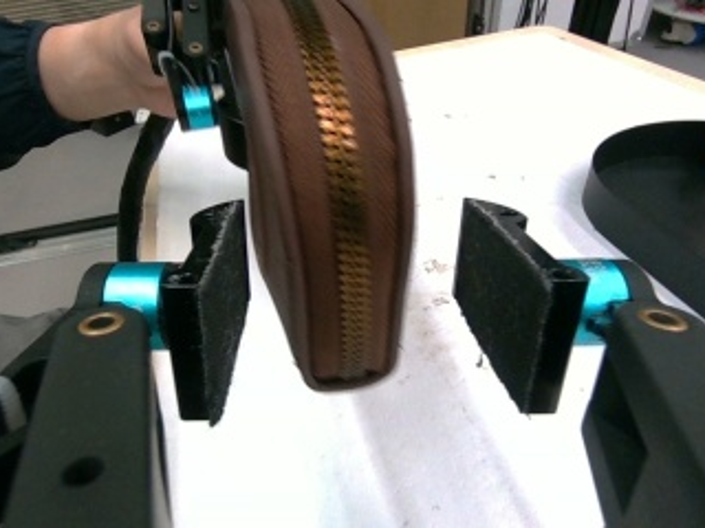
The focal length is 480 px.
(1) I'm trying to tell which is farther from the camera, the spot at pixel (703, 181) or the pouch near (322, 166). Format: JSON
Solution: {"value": "spot at pixel (703, 181)"}
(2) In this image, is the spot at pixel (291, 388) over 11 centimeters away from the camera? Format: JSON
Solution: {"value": true}
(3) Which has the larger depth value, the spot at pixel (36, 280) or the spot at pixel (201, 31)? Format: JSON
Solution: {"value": "spot at pixel (36, 280)"}
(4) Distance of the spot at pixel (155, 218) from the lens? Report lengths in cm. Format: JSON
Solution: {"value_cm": 36.5}
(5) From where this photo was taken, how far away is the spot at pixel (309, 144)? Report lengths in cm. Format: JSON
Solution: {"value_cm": 9.2}
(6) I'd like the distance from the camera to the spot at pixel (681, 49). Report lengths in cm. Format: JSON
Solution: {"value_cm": 264.2}
